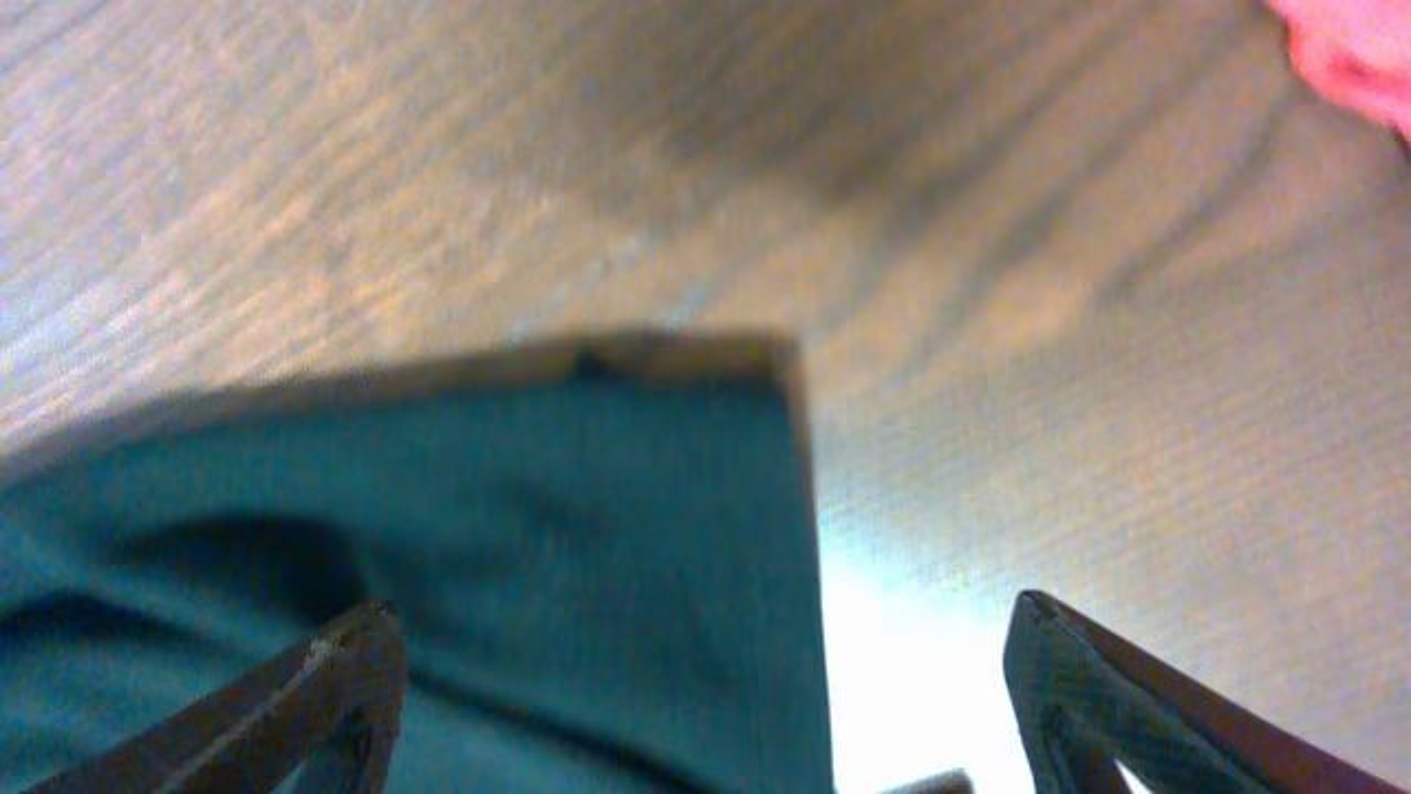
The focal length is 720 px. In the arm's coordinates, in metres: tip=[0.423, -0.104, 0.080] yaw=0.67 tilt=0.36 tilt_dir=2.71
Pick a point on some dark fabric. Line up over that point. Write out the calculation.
Dark fabric: at (569, 521)
Going straight down, the gripper lands at: (759, 489)
Gap right in the picture ≈ -0.051 m
Gap up in the picture ≈ -0.012 m
Picture right, in the arm's axes = (cos(yaw), sin(yaw)) = (cos(0.67), sin(0.67)) = (0.784, 0.621)
Picture up, in the arm's axes = (-sin(yaw), cos(yaw)) = (-0.621, 0.784)
Move = gap right * picture right + gap up * picture up = -0.051 * (0.784, 0.621) + (-0.012) * (-0.621, 0.784) = (-0.033, -0.041) m
Goal = tip + move = (0.423, -0.104) + (-0.033, -0.041) = (0.390, -0.145) m
Distance to move = sqrt((-0.033)^2 + (-0.041)^2) = 0.053 m
Already lined up (within 0.02 m)? 0.053 >= 0.02, so no
